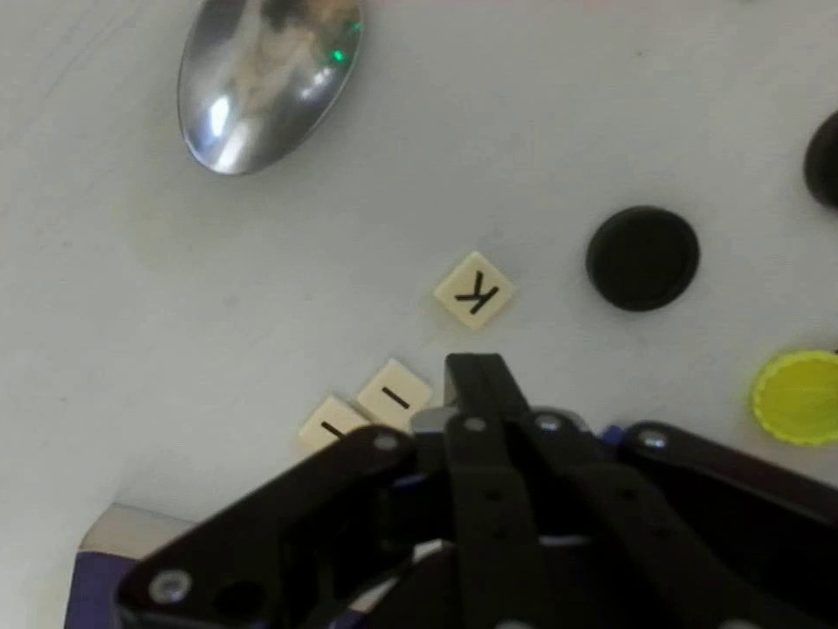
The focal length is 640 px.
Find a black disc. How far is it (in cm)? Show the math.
Pixel: (643, 259)
Edges: (603, 297), (683, 217)
Size in the image = √((683 - 603)² + (297 - 217)²) = 113 px
Actual size ≈ 3.2 cm
Distance from the camera = focal length × actual size / size in the image = 640 × 3.2 / 113 = 18.1 cm
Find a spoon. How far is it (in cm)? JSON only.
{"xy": [268, 87], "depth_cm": 15.8}
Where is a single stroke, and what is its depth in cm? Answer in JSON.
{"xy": [394, 395], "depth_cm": 20.9}
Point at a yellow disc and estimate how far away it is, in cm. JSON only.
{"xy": [811, 398], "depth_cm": 20.3}
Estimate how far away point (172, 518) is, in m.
0.23
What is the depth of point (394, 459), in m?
0.12
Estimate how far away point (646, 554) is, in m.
0.08
